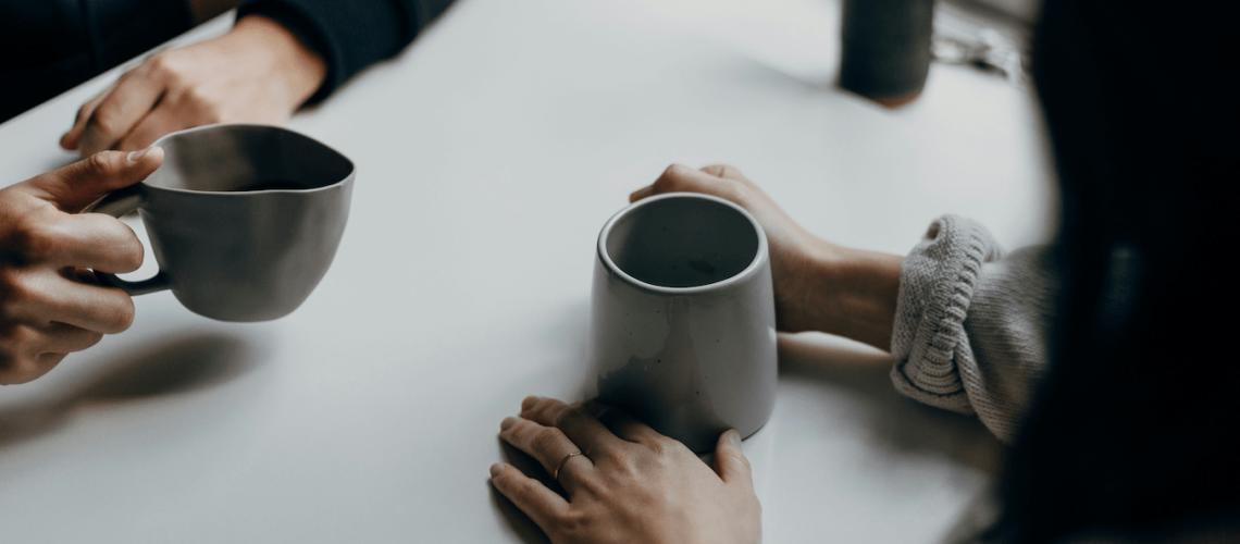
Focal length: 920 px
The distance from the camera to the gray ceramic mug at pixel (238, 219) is 40.3 centimetres.
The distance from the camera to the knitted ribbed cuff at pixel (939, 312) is 44.1 centimetres.
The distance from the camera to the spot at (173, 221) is 40.5 centimetres.
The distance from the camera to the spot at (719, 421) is 40.4 centimetres.
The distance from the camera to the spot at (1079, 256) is 28.1 centimetres.
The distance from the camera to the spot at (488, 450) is 42.0 centimetres.
